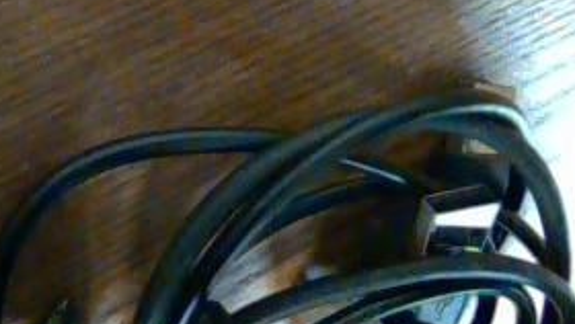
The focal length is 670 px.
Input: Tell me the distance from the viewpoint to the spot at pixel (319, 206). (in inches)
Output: 4.5
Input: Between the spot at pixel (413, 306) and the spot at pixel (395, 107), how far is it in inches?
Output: 1.3
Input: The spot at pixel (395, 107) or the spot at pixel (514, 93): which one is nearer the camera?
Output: spot at pixel (395, 107)
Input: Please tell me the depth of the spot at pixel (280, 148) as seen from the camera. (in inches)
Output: 4.2
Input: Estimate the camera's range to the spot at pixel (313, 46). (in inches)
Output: 4.2
